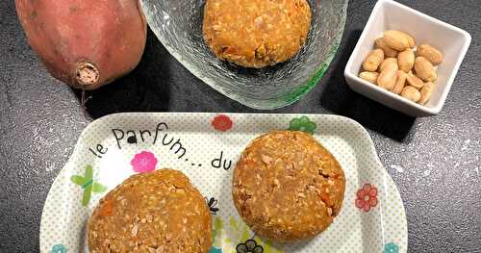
The round cookie located at (x=288, y=186) from the pile of peanut located at (x=402, y=66), distance?
The 3D distance between the round cookie located at (x=288, y=186) and the pile of peanut located at (x=402, y=66) comes to 12.0 centimetres.
For this image, determine the depth of the round cookie located at (x=288, y=186).
From the lens, the round cookie located at (x=288, y=186) is about 45.9 centimetres away.
From this photo, how wide is the pile of peanut?
The width across the pile of peanut works out to 4.7 centimetres.
